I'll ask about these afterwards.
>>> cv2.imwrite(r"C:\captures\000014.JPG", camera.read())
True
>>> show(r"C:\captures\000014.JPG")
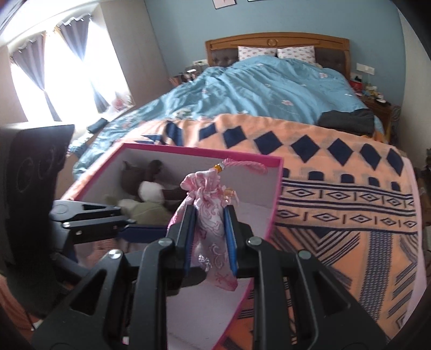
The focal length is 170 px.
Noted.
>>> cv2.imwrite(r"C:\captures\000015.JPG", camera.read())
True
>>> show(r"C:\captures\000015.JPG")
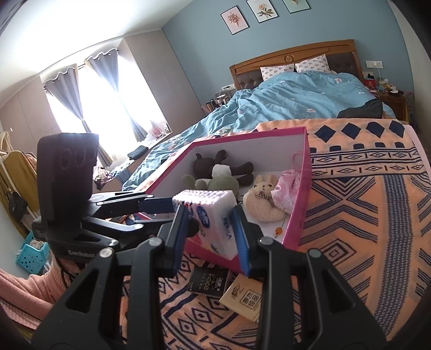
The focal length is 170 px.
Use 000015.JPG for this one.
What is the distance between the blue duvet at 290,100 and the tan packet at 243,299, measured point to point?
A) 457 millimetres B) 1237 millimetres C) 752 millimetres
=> B)
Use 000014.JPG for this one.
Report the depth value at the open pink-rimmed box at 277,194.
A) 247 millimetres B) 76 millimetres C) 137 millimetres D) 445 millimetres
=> C)
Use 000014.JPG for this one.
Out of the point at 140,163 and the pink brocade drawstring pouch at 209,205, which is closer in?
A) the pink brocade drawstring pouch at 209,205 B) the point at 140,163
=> A)
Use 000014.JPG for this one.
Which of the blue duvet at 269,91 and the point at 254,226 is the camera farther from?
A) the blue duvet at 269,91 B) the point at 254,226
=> A)
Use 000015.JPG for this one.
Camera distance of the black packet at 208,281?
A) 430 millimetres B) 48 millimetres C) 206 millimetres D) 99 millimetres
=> C)
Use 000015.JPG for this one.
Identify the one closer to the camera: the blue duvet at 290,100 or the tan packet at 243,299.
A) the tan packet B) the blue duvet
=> A)
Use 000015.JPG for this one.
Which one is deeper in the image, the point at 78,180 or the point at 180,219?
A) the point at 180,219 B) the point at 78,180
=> B)
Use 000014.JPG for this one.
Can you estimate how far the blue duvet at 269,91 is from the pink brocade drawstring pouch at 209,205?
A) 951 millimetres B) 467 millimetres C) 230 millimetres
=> A)
